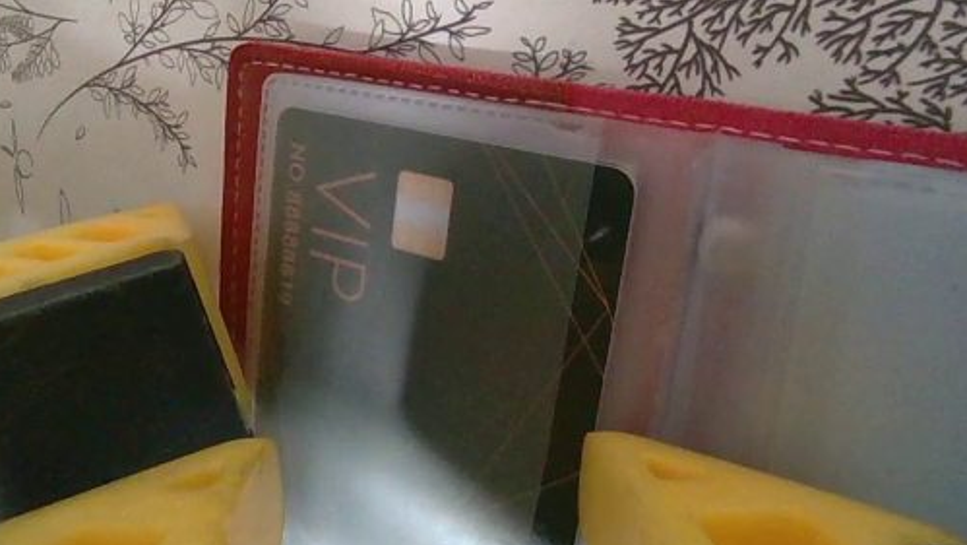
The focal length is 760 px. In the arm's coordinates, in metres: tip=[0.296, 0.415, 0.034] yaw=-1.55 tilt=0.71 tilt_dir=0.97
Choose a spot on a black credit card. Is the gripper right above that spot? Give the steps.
Black credit card: pixel (456, 280)
Where the gripper would land: (488, 433)
Gap right in the image ~ -0.005 m
Gap up in the image ~ 0.021 m
Image right, in the arm's axes = (cos(yaw), sin(yaw)) = (cos(-1.55), sin(-1.55)) = (0.021, -1.000)
Image up, in the arm's axes = (-sin(yaw), cos(yaw)) = (1.000, 0.021)
Move = gap right * image right + gap up * image up = -0.005 * (0.021, -1.000) + 0.021 * (1.000, 0.021) = (0.021, 0.005) m
Target = tip + move = (0.296, 0.415) + (0.021, 0.005) = (0.317, 0.420) m
Distance to move = sqrt(0.021**2 + 0.005**2) = 0.022 m
Lined up (within 0.02 m)? 0.022 >= 0.02, so no
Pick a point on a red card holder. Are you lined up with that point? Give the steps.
Red card holder: pixel (766, 119)
Where the gripper would land: (488, 433)
Gap right in the image ~ 0.035 m
Gap up in the image ~ 0.042 m
Image right, in the arm's axes = (cos(yaw), sin(yaw)) = (cos(-1.55), sin(-1.55)) = (0.021, -1.000)
Image up, in the arm's axes = (-sin(yaw), cos(yaw)) = (1.000, 0.021)
Move = gap right * image right + gap up * image up = 0.035 * (0.021, -1.000) + 0.042 * (1.000, 0.021) = (0.043, -0.034) m
Target = tip + move = (0.296, 0.415) + (0.043, -0.034) = (0.339, 0.381) m
Distance to move = sqrt(0.043**2 + (-0.034)**2) = 0.055 m
Lined up (within 0.02 m)? 0.055 >= 0.02, so no
